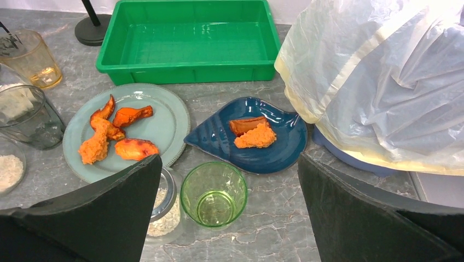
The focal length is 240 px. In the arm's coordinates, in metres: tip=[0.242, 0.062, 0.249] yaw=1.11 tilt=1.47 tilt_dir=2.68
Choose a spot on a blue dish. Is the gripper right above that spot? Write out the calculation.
Blue dish: at (212, 136)
Spot straight below the gripper: (226, 233)
Gap right in the image ≈ -0.027 m
Gap up in the image ≈ 0.157 m
Image right, in the arm's axes = (cos(yaw), sin(yaw)) = (cos(1.11), sin(1.11)) = (0.445, 0.896)
Image up, in the arm's axes = (-sin(yaw), cos(yaw)) = (-0.896, 0.445)
Move = gap right × image right + gap up × image up = -0.027 × (0.445, 0.896) + 0.157 × (-0.896, 0.445) = (-0.153, 0.046) m
New position = tip + move = (0.242, 0.062) + (-0.153, 0.046) = (0.089, 0.108) m
Length of the move = √((-0.153)² + 0.046²) = 0.160 m
Lined up (within 0.02 m)? 0.160 ≥ 0.02, so no
